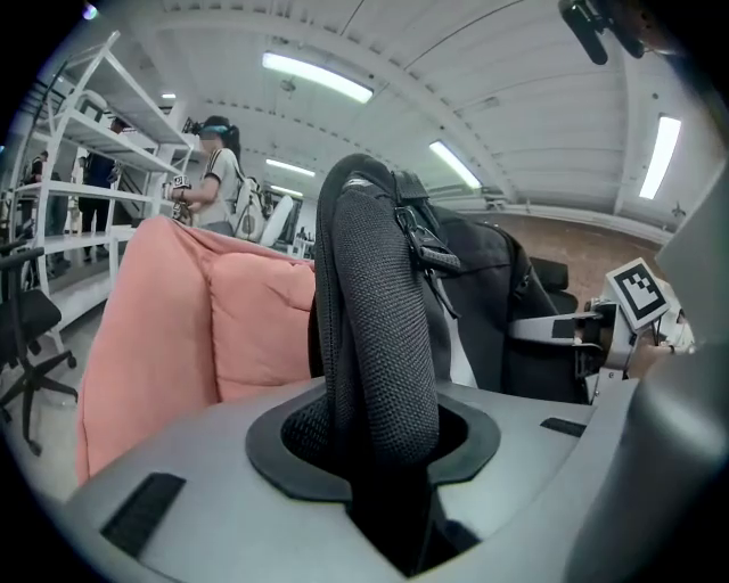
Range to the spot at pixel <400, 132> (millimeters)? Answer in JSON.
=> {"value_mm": 2147}
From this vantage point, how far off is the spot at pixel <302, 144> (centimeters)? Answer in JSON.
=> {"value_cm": 297.1}
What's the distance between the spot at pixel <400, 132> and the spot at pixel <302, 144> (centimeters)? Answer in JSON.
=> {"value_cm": 225.1}
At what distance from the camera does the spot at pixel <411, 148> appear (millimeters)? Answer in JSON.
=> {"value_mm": 2495}
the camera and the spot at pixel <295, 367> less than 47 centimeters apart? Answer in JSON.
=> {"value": true}
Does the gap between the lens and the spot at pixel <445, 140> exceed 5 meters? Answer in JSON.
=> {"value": false}
